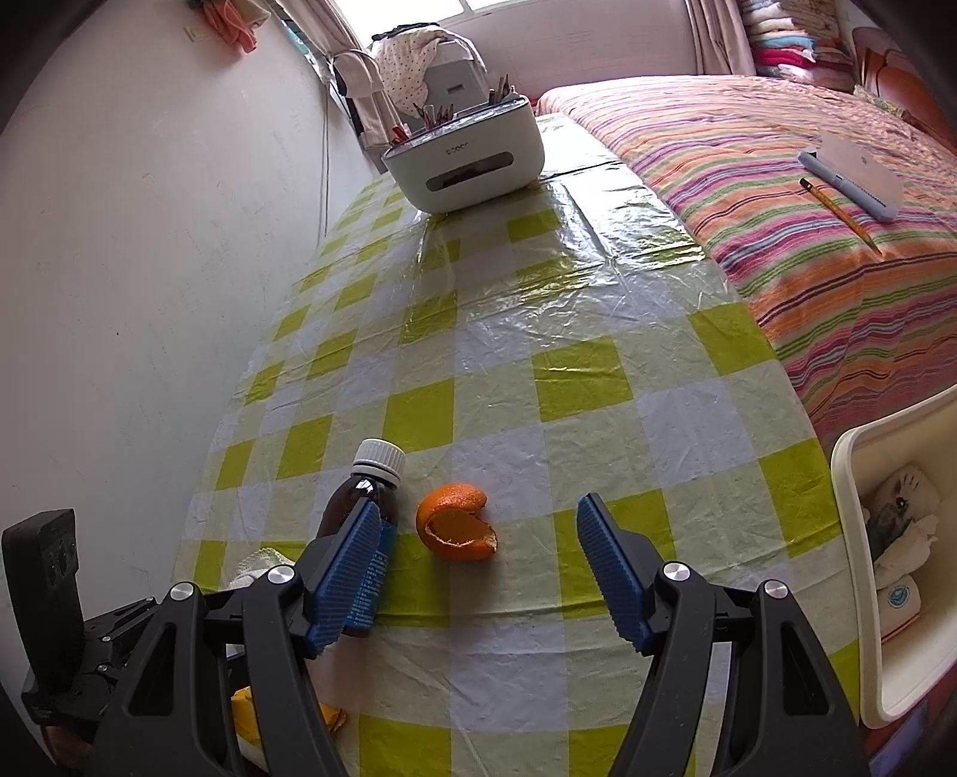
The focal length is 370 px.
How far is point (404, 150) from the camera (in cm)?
36.2
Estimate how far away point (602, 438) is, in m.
0.194
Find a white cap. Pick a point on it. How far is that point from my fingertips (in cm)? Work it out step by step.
Where the fingertips would meet: at (481, 508), depth ≈ 12.9 cm
White cap: at (377, 457), depth ≈ 20.7 cm
Ahead = object depth − fingertip depth = 20.7 − 12.9 = 7.8 cm
Right of the fingertips ≈ -6.0 cm
Down from the fingertips ≈ -0.7 cm
Distance = √(ahead² + right² + down²) = √(7.8² + (-6.0)² + (-0.7)²) = 9.9 cm
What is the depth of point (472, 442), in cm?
22.6
